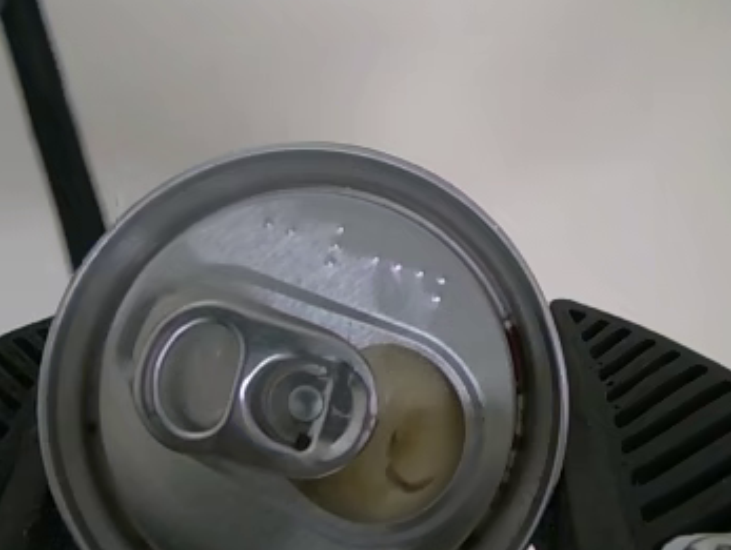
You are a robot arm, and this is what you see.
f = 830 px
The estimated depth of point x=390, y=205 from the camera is 9 cm.
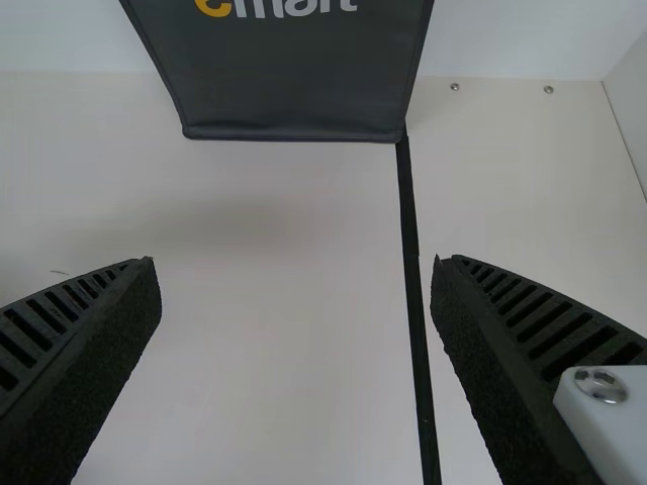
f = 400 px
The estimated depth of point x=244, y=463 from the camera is 38 cm.
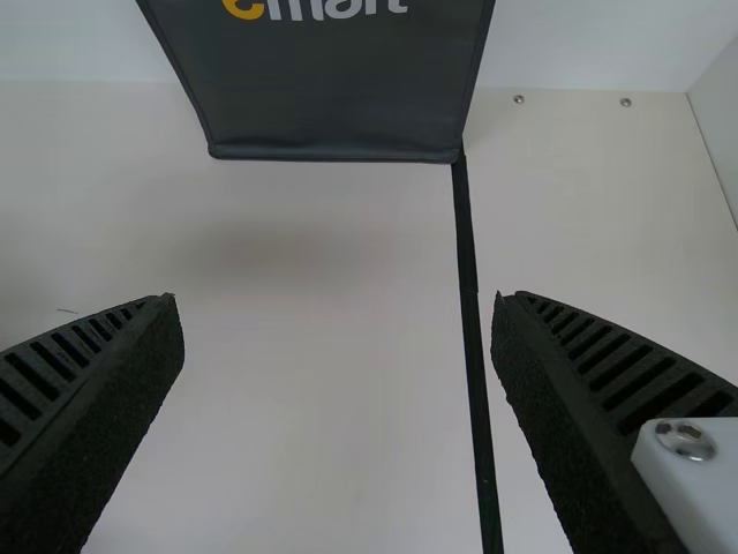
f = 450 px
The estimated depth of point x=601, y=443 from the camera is 7 cm.
